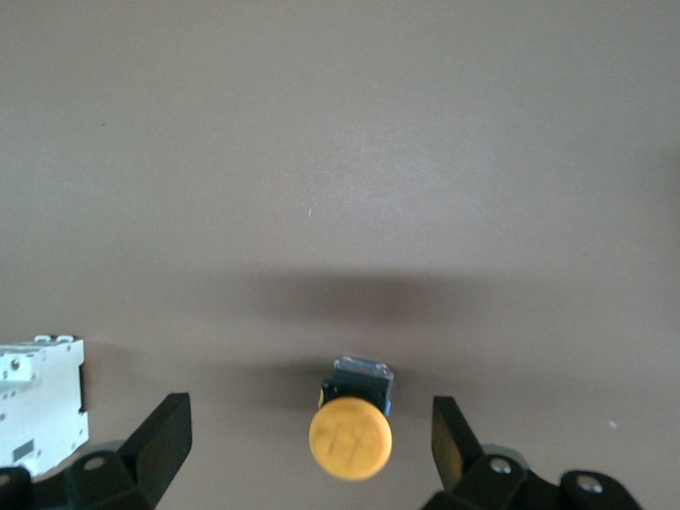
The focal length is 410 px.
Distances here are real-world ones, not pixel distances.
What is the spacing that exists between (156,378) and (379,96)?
240mm

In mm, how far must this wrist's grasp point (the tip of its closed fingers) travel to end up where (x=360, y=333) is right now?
104

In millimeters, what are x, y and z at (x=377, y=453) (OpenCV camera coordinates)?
(16, 92, 191)

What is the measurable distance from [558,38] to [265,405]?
11.49 inches

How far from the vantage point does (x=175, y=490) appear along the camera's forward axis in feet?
0.940

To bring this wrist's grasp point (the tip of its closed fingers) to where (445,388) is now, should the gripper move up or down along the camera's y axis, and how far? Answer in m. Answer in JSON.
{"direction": "down", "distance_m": 0.024}

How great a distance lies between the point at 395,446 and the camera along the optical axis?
0.267m

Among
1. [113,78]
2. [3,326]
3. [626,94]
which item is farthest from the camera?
[3,326]

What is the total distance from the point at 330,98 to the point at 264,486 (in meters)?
0.261

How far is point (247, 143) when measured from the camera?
264 mm

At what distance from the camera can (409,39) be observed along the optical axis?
9.80 inches

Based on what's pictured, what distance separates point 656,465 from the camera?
0.249m

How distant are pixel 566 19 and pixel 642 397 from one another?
23.0 centimetres

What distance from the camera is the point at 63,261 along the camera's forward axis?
284 mm

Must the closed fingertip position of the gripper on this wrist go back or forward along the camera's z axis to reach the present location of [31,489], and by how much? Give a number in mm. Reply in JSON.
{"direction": "back", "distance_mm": 61}

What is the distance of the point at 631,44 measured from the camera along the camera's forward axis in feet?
0.772

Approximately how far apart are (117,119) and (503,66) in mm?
250

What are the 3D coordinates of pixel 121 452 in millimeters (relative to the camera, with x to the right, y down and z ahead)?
(-62, 55, 114)

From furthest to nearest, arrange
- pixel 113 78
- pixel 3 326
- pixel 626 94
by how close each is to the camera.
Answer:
1. pixel 3 326
2. pixel 113 78
3. pixel 626 94

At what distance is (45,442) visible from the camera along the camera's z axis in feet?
0.841

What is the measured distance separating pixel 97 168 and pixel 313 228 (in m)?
0.155

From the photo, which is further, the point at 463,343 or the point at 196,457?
the point at 196,457

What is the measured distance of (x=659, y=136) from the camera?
0.237 m

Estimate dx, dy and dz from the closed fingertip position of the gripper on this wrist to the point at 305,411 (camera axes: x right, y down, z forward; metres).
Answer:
(-0.014, 0.043, 0.108)

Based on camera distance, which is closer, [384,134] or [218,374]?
[384,134]

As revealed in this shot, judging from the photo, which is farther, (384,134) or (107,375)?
(107,375)

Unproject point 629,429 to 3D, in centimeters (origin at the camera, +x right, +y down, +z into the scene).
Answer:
(17.6, 10.6, 24.9)
